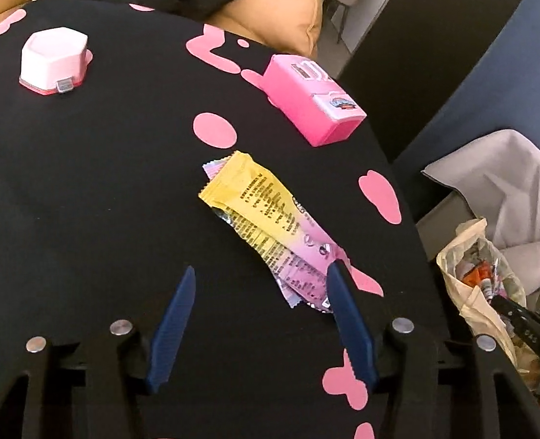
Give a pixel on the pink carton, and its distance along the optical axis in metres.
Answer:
[313, 103], 0.292 metres

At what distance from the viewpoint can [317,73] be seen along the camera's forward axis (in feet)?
1.027

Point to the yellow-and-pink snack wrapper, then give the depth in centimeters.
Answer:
(267,222), 18.9 centimeters

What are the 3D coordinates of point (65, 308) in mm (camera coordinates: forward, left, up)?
(127, 107, -50)

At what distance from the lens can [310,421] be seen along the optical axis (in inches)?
6.11

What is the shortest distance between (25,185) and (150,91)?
147 millimetres

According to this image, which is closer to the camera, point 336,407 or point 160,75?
point 336,407

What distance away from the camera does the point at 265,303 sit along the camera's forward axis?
0.619ft

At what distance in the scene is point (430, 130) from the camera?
469mm

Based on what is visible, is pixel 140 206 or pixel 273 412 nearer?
pixel 273 412

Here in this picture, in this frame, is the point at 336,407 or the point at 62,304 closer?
the point at 62,304

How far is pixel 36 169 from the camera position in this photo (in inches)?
6.03

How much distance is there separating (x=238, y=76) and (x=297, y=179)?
0.159 m

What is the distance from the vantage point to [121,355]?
0.065 m

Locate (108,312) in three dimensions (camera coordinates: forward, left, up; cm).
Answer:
(13.9, 8.6, -5.2)

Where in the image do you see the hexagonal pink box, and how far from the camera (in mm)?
(53, 64), 169 mm

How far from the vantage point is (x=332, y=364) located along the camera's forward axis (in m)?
0.186

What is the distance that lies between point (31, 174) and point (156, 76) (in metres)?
0.164

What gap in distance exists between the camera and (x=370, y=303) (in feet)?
0.298

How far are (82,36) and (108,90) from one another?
0.061 m
